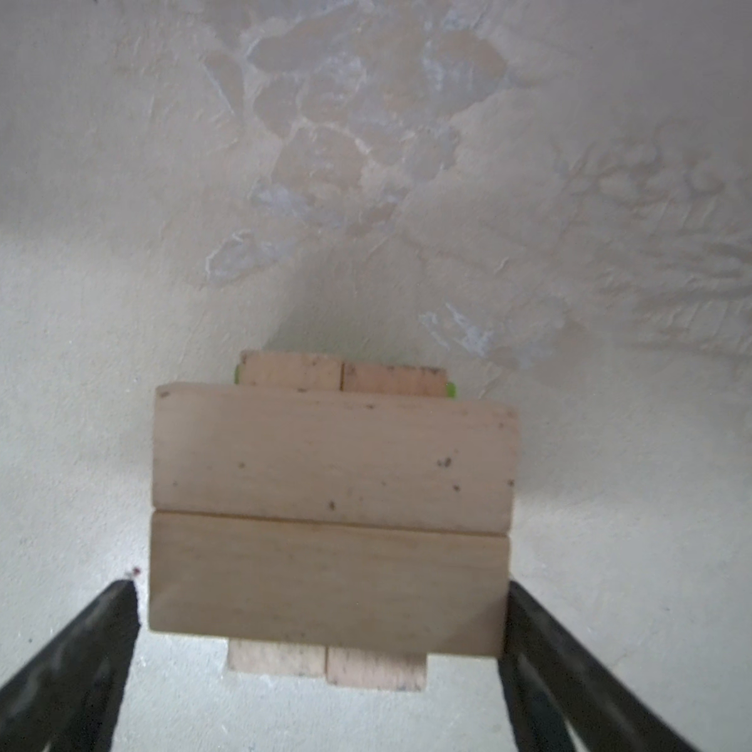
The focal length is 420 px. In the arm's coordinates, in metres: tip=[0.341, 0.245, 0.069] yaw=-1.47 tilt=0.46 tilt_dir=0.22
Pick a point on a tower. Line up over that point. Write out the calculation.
Tower: pixel (331, 508)
Spot straight below the gripper: (310, 612)
Gap right in the image ~ 0.004 m
Gap up in the image ~ 0.024 m
Image right, in the arm's axes = (cos(yaw), sin(yaw)) = (cos(-1.47), sin(-1.47)) = (0.101, -0.995)
Image up, in the arm's axes = (-sin(yaw), cos(yaw)) = (0.995, 0.101)
Move = gap right * image right + gap up * image up = 0.004 * (0.101, -0.995) + 0.024 * (0.995, 0.101) = (0.024, -0.002) m
New position = tip + move = (0.341, 0.245) + (0.024, -0.002) = (0.365, 0.243) m
Distance to move = sqrt(0.024**2 + (-0.002)**2) = 0.024 m
Lined up before the move (within 0.02 m)? 0.024 >= 0.02, so no
